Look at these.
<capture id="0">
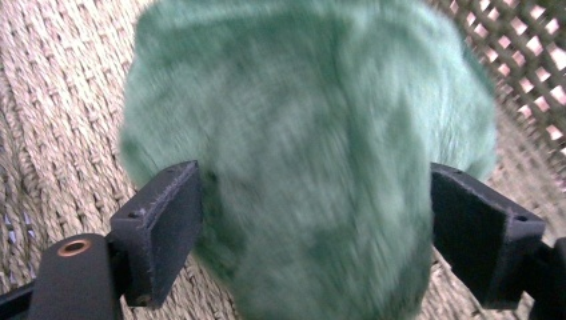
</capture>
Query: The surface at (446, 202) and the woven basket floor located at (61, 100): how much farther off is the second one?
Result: I'd say 7.9 centimetres.
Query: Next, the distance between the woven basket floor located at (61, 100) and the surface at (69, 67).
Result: It comes to 2.1 centimetres.
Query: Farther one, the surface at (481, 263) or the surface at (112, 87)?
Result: It would be the surface at (112, 87).
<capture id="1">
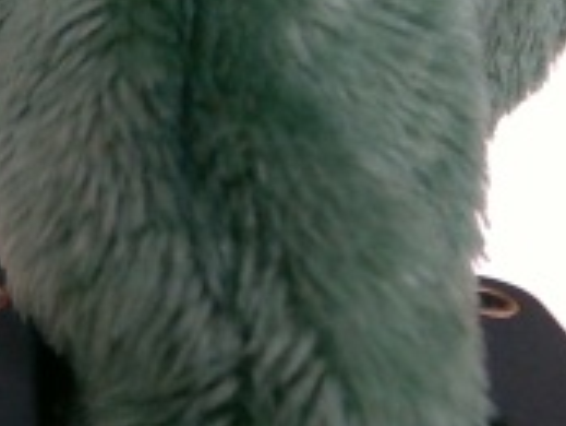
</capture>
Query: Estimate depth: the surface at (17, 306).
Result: The depth is 7.3 centimetres.
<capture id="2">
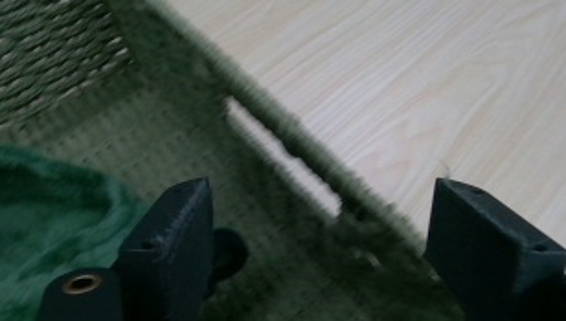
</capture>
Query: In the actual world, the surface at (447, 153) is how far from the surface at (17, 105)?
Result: roughly 30.8 centimetres
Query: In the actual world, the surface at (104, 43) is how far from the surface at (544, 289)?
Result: Just about 30.7 centimetres.
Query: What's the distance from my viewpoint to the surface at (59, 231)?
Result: Its depth is about 24.7 centimetres.
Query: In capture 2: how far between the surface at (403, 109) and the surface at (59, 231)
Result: About 25.4 centimetres apart.
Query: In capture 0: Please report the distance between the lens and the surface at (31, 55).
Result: Looks like 17.0 centimetres.
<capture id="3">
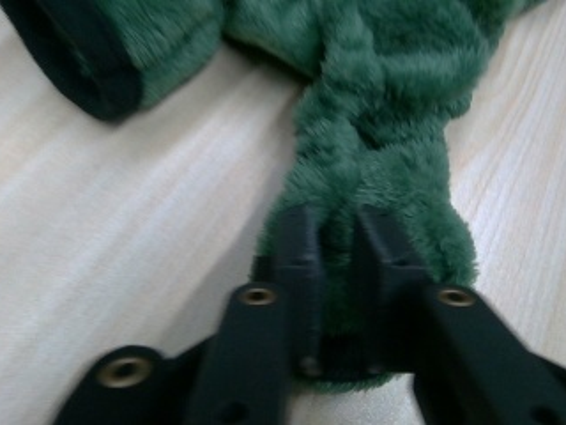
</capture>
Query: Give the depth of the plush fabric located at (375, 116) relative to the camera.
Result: Around 11.0 centimetres.
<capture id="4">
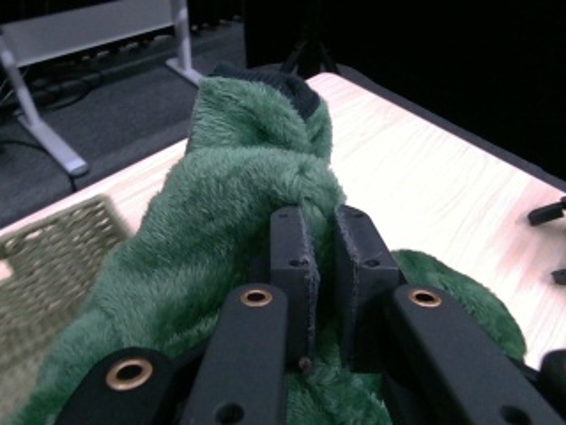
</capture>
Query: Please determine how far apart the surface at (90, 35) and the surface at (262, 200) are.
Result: Best guess: 183.9 centimetres.
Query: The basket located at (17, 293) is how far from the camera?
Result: 32.6 centimetres or so.
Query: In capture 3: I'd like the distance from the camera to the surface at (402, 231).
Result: Looks like 8.4 centimetres.
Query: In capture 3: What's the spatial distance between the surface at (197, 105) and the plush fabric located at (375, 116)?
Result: 6.1 centimetres
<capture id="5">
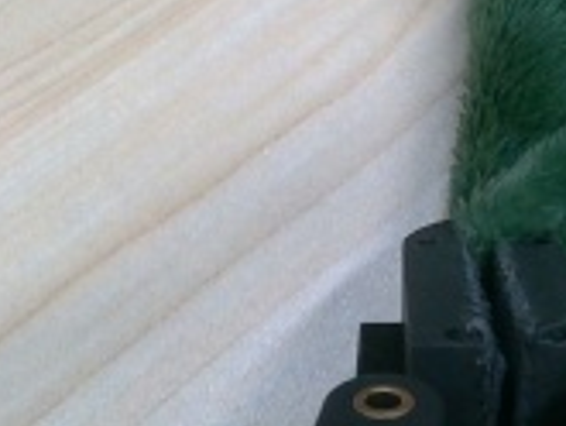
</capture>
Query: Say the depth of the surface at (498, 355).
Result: Approximately 7.8 centimetres.
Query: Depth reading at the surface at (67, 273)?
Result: Depth: 12.7 centimetres.
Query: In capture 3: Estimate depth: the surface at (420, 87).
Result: I'd estimate 10.9 centimetres.
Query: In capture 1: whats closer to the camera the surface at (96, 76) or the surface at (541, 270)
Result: The surface at (96, 76) is closest.
